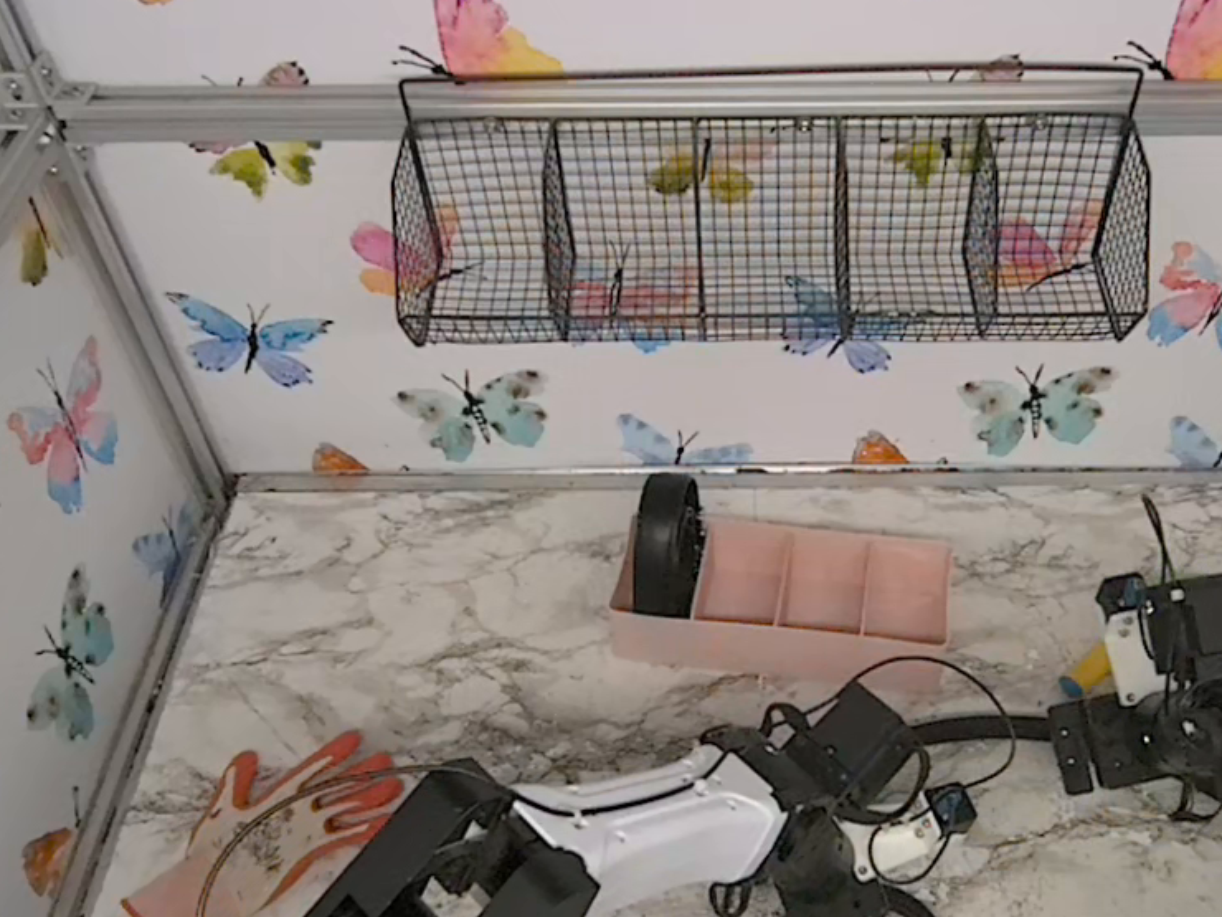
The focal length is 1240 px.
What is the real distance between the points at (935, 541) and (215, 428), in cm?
71.2
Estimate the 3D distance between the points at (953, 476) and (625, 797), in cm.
75.6
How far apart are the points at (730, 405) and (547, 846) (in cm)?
75.6
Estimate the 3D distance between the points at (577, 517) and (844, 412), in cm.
28.4
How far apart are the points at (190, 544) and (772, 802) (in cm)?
82.4
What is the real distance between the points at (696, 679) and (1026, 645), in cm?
29.5
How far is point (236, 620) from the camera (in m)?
1.139
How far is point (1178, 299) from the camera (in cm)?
113.2
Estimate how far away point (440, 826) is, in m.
0.535
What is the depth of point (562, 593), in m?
1.144
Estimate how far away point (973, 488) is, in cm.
123.2
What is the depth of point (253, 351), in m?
1.159
